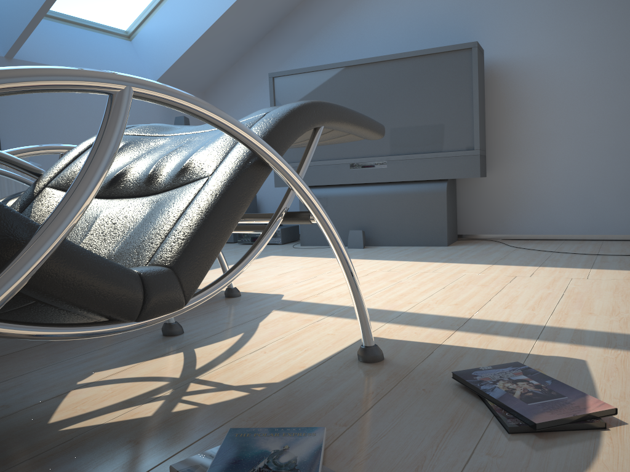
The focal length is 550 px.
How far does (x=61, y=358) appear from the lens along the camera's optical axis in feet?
5.55

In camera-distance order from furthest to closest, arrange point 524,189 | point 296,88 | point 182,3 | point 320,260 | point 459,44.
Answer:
point 182,3 > point 296,88 > point 524,189 > point 459,44 > point 320,260

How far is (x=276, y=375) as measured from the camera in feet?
4.74

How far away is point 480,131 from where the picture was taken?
12.8 feet

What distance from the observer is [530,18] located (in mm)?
4001

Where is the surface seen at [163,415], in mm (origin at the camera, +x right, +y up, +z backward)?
(-337, -402, -1219)

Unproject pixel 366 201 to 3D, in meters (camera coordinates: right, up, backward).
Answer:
(0.41, 0.27, -4.25)

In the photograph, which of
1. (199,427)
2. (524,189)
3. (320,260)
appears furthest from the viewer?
(524,189)

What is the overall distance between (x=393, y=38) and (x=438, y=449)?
13.5 feet

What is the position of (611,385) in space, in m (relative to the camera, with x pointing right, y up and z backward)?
(0.69, -0.35, -1.26)

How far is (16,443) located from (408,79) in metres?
3.59

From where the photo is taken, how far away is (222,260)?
2460mm

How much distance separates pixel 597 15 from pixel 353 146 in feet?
6.31

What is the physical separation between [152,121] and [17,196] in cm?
285

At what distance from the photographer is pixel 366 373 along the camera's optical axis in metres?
1.42

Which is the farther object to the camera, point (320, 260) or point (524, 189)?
point (524, 189)

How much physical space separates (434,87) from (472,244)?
46.9 inches

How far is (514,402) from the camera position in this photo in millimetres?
1128

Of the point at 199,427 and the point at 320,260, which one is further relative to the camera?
the point at 320,260

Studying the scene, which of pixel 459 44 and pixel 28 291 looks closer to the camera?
pixel 28 291

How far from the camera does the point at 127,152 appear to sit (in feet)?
4.69

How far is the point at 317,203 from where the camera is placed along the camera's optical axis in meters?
1.25

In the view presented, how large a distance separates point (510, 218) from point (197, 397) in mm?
3455
